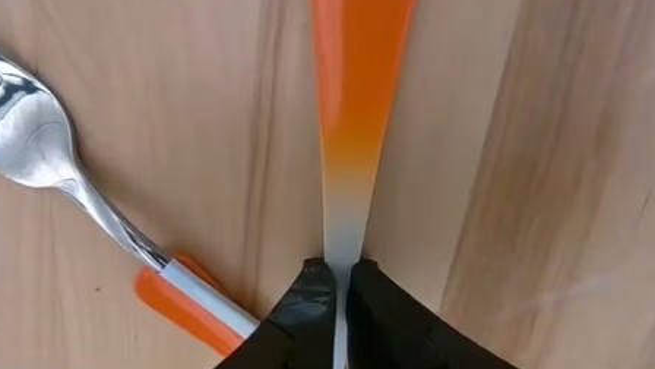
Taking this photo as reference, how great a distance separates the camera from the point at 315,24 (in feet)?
0.27

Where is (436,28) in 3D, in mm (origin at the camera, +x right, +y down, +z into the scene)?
(18, -26, 83)

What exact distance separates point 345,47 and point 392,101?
13 mm

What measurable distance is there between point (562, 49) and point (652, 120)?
0.067 feet

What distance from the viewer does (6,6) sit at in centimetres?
8.3

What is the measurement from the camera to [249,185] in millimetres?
92

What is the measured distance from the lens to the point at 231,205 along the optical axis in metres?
0.09

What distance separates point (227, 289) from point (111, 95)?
1.81 inches

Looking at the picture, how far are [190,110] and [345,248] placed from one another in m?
0.04

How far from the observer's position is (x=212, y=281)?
10.0cm

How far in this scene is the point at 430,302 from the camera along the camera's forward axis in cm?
10.0

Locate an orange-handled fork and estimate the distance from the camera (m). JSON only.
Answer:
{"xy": [364, 40], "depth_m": 0.083}

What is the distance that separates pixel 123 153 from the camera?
91mm

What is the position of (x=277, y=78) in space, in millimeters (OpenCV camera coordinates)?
(-9, -19, 85)

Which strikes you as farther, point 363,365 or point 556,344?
point 556,344

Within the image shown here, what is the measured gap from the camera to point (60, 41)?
0.09 meters
